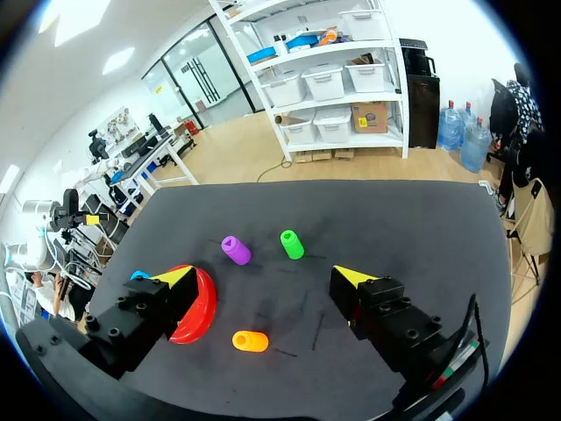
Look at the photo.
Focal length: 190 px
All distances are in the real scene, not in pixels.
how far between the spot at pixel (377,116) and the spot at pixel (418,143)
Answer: 0.471 m
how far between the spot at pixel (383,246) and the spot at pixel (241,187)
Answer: 0.374 m
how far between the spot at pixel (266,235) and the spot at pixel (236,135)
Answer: 2.831 m
